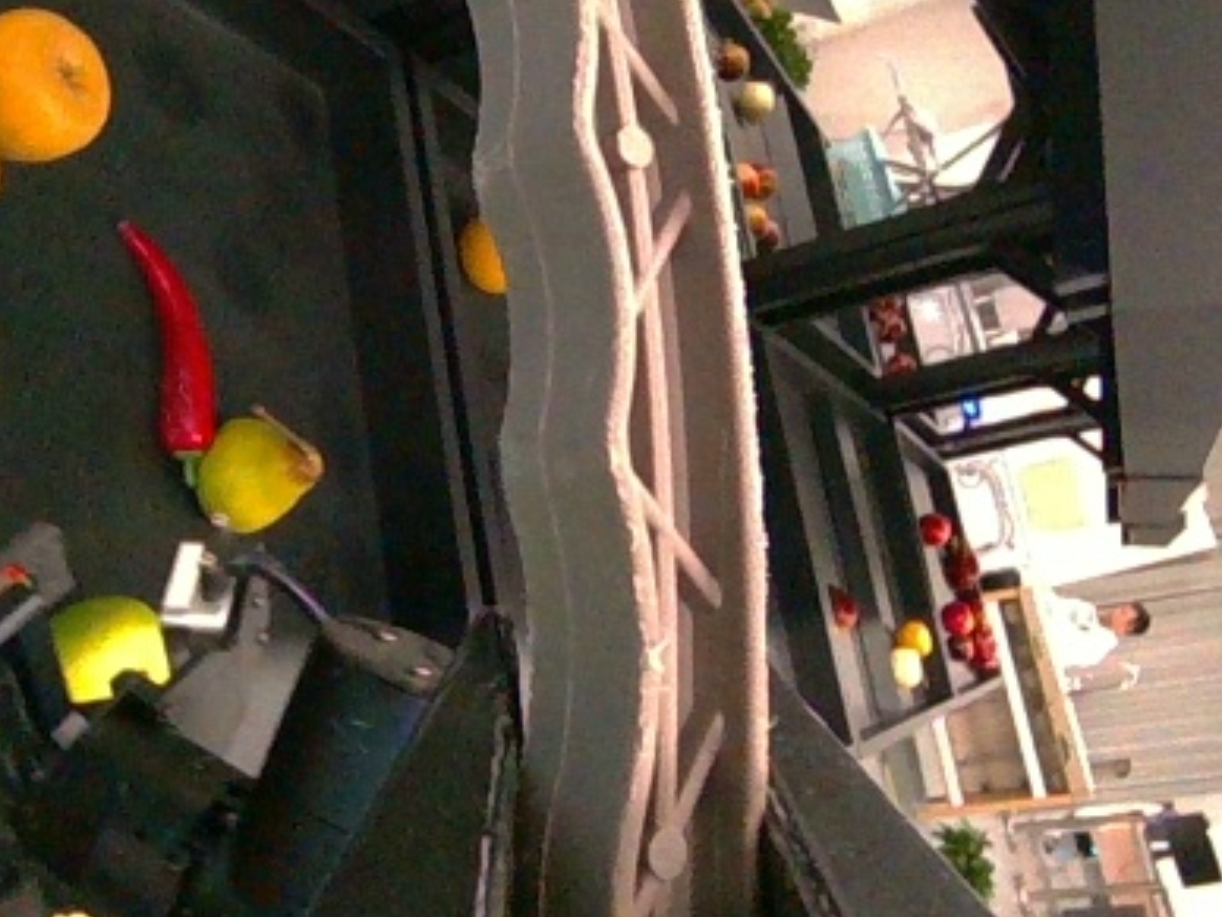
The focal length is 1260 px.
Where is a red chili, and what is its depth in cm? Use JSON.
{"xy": [187, 423], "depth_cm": 74.3}
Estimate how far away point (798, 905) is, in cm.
7.0
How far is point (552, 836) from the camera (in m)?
0.073
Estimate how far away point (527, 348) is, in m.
0.082
